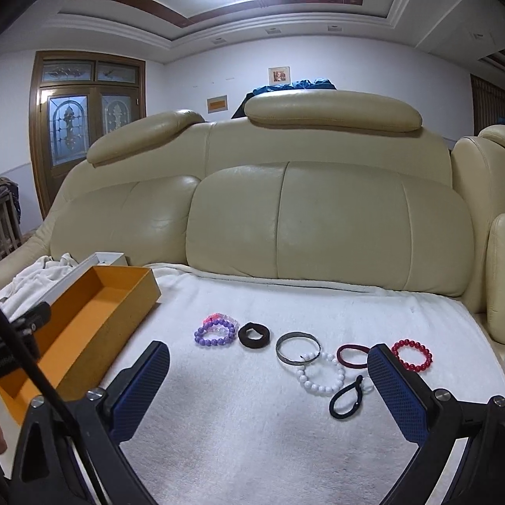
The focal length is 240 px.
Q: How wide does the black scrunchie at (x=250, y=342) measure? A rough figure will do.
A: 5 cm.
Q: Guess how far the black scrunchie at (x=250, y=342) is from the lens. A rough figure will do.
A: 32 cm.
